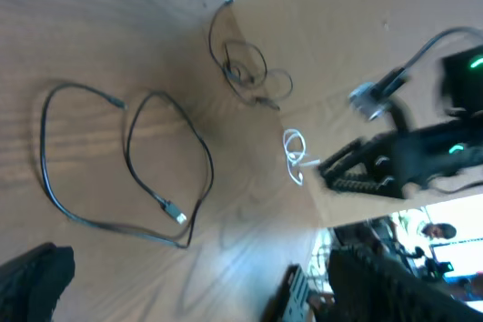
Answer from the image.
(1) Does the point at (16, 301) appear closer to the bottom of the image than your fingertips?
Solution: Yes.
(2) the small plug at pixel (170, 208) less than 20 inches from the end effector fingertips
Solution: Yes.
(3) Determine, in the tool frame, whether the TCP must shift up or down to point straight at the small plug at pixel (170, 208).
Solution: Down.
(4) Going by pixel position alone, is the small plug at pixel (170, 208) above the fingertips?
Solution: Yes.
